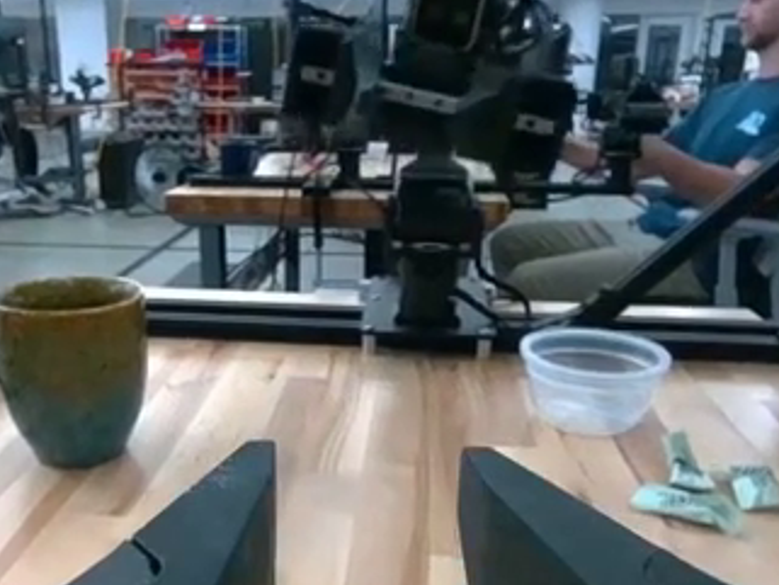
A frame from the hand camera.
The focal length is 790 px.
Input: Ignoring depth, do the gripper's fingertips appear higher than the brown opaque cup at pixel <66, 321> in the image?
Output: no
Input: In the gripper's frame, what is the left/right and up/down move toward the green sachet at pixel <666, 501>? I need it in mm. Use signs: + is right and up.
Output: 211, -197
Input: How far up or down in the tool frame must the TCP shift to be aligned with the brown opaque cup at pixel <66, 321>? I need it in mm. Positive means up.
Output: -93
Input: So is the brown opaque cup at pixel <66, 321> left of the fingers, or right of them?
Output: left
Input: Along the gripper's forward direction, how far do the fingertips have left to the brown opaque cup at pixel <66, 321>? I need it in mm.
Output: 365
